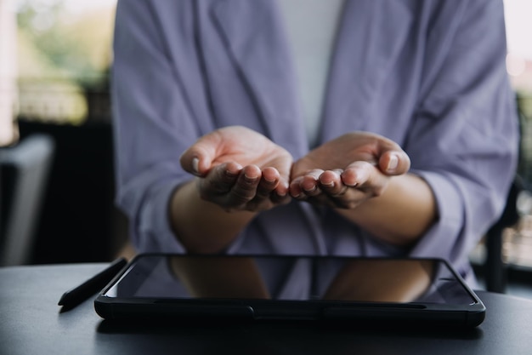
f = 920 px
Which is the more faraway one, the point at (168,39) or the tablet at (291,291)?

the point at (168,39)

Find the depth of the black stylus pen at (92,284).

59.3 cm

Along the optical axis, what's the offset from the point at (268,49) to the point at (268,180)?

-24.1 cm

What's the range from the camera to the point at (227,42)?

87.0 cm

